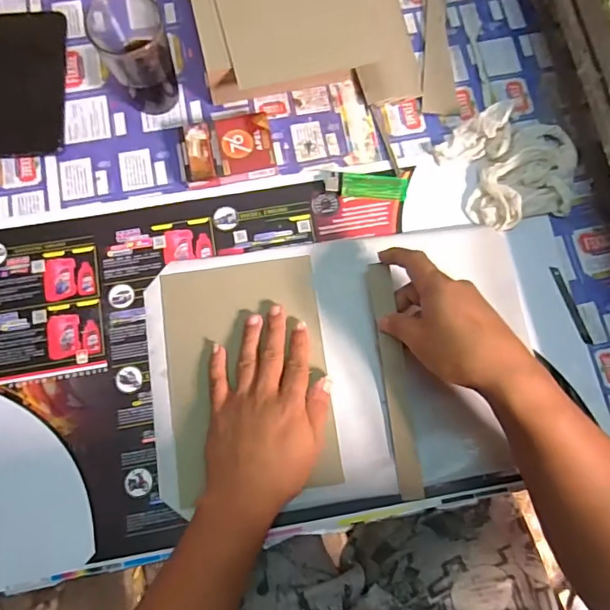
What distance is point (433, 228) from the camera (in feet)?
1.565

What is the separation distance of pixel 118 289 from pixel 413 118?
13.62 inches

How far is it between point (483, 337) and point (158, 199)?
1.087 feet

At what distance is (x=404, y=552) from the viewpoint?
48.3 cm

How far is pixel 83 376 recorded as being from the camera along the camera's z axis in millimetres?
438

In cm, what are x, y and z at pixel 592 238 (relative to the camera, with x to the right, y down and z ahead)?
(28.7, -6.7, 47.9)

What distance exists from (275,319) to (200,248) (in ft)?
0.344

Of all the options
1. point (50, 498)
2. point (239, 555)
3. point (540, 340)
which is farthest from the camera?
point (540, 340)

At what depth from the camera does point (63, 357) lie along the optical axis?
44.0cm

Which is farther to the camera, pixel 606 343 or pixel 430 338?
pixel 606 343

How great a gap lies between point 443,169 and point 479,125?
0.053 m

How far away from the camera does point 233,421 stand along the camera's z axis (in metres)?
0.396

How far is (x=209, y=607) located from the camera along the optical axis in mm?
331

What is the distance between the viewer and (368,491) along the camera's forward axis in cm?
41.7

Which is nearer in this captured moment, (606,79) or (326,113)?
(606,79)

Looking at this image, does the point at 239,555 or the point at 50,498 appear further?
the point at 50,498

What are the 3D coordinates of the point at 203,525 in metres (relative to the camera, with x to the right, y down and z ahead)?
(-0.075, 0.163, 0.355)

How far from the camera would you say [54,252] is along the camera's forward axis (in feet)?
1.528

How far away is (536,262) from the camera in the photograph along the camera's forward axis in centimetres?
47.0

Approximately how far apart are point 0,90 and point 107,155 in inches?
10.83

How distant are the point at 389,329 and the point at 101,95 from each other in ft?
1.263

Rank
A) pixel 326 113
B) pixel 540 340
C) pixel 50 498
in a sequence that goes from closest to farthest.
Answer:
pixel 50 498
pixel 540 340
pixel 326 113

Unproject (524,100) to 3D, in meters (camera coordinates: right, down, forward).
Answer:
(0.234, -0.218, 0.511)
